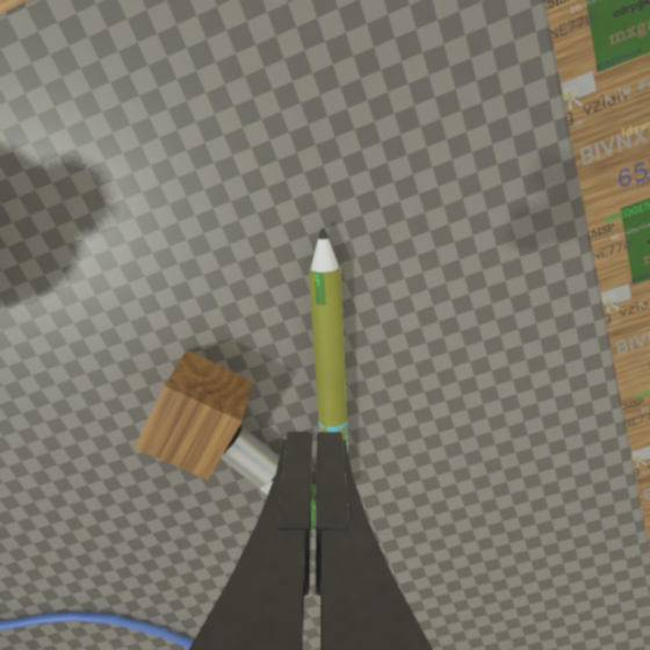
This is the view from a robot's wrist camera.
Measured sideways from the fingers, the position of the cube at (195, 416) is 5.2cm to the left.
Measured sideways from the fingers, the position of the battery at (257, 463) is 2.9cm to the left.
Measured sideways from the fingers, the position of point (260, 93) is 2.2cm to the left.
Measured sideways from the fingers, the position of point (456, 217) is 6.0cm to the right.
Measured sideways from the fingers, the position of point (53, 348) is 12.6cm to the left.
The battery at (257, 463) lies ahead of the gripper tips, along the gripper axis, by 11.4cm.
